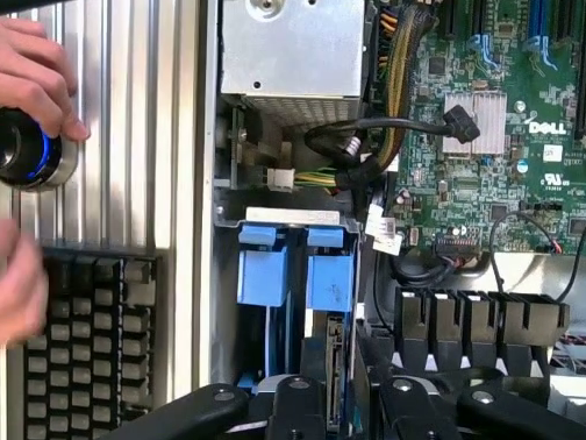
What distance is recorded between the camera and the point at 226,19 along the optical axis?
0.666 feet

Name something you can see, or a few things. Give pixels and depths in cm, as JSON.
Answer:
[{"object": "disk", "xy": [337, 364], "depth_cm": 22.3}, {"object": "blue carrier frames", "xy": [281, 277], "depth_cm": 21.9}, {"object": "black knob", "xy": [5, 147], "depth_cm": 34.3}]

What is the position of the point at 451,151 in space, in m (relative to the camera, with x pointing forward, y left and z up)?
(0.332, -0.116, 0.050)

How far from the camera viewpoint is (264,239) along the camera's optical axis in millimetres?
215

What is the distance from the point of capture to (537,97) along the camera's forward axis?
13.04 inches

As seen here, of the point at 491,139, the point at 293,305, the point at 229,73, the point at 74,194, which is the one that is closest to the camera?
the point at 229,73

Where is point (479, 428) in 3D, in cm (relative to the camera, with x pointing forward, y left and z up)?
(9.8, -4.1, -4.6)

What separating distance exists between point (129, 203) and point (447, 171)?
261 mm

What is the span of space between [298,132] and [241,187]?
0.392ft

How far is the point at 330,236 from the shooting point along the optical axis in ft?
0.693

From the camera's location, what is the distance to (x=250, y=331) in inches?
11.08

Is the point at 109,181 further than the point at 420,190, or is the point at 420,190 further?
the point at 109,181

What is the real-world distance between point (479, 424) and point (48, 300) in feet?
1.184

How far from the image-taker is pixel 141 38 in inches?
14.97

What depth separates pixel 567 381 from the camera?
0.264 m

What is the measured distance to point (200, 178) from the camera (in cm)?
38.1

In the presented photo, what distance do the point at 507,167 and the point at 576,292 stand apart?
0.378 feet

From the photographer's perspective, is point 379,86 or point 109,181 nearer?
point 379,86
